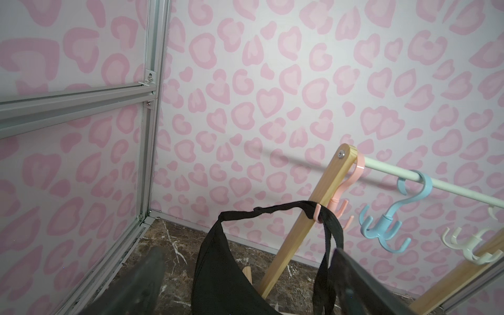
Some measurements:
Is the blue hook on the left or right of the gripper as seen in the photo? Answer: right
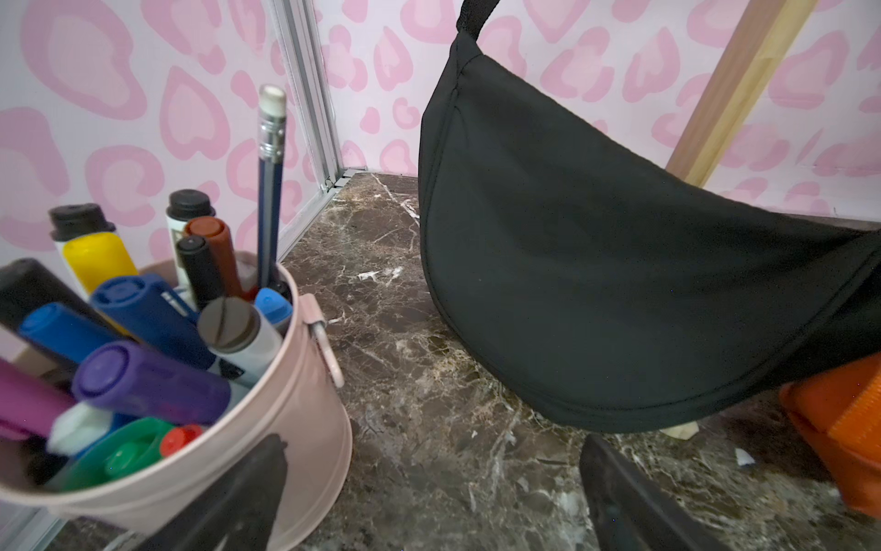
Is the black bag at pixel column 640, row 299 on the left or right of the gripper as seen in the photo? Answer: right
